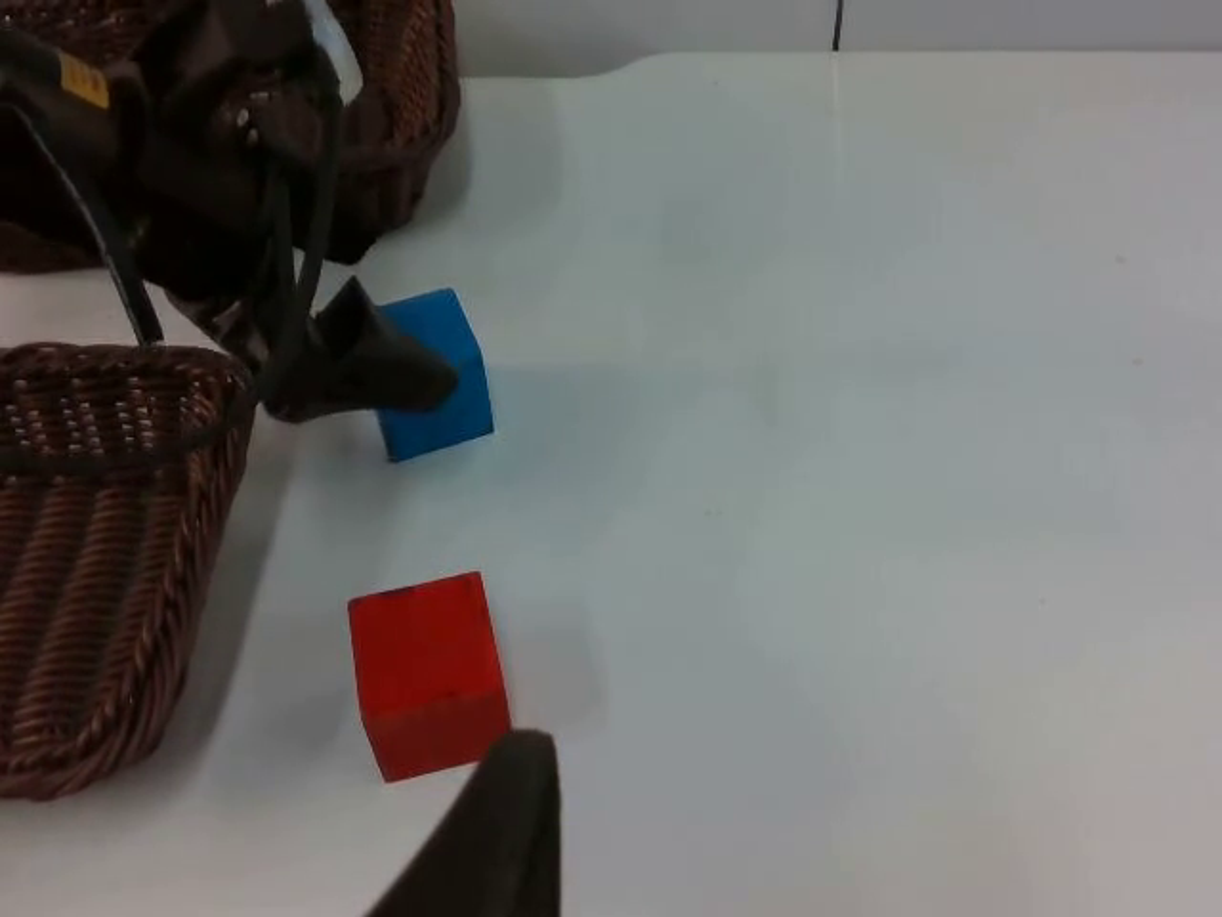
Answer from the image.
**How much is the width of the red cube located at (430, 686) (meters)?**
0.047 m

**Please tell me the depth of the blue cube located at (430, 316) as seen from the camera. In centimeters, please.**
50.2 cm

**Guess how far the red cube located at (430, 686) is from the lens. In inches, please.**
15.2 in

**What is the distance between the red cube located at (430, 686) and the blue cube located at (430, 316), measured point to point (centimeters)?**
18.3 cm

